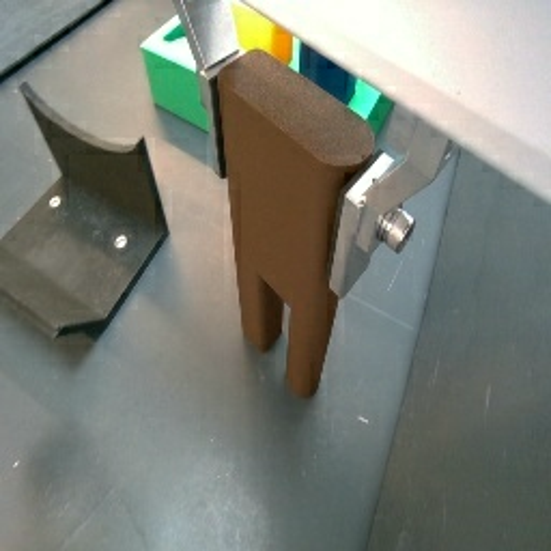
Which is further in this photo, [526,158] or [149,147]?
[149,147]

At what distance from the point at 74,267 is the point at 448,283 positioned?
0.287m

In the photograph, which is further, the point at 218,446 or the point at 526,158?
the point at 218,446

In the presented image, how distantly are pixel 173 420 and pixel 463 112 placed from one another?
0.683ft

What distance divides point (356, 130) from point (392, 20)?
0.151ft

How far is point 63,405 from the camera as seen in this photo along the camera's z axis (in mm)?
224

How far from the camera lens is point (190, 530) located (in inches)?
7.57

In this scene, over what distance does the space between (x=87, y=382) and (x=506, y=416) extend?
25.4 centimetres

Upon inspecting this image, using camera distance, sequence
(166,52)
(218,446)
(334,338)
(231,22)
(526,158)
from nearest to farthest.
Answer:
(526,158), (231,22), (218,446), (334,338), (166,52)

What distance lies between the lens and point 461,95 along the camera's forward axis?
0.209 ft

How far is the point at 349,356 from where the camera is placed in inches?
9.44

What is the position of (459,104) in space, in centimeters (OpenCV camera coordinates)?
(3.7, -2.5, 6.4)

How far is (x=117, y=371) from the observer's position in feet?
0.772

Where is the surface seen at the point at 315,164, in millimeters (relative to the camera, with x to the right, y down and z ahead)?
(15, -27, 111)

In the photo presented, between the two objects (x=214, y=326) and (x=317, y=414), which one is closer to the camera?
(x=317, y=414)

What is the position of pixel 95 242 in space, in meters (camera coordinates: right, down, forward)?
(-0.144, -0.021, 0.277)

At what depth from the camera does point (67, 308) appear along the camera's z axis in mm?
233

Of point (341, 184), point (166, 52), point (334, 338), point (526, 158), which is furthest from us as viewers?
point (166, 52)

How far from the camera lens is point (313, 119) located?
117 mm

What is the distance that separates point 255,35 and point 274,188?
0.182 m

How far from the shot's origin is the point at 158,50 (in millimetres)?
329

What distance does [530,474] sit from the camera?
0.146 m

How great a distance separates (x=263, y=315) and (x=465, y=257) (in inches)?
6.05
